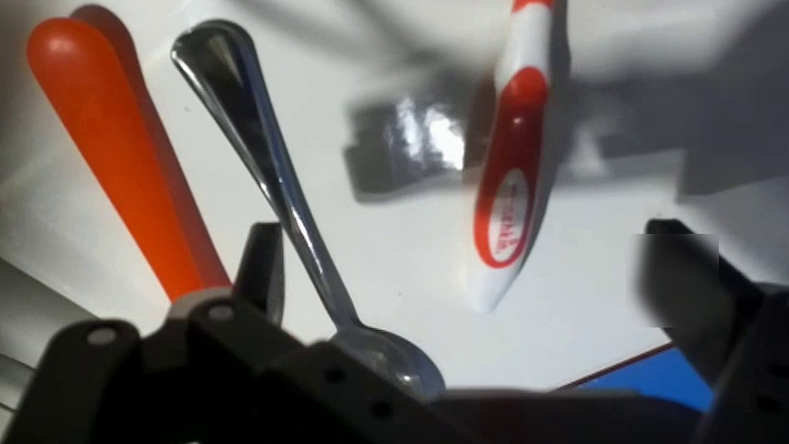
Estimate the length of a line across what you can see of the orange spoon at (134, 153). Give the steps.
Physical span: about 2.4 cm
Edges: (91, 171), (168, 139)
Span in the image = sqrt((168 - 91)^2 + (171 - 139)^2) = 83 px
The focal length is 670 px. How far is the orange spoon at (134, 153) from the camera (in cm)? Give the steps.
Distance from the camera = focal length * physical span / span in the image = 670 * 2.4 / 83 = 19.4 cm
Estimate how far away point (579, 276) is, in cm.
21.5
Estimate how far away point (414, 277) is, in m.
0.220
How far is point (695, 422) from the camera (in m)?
0.090
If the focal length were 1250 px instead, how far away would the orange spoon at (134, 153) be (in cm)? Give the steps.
Distance from the camera = focal length * physical span / span in the image = 1250 * 2.4 / 83 = 36.1 cm
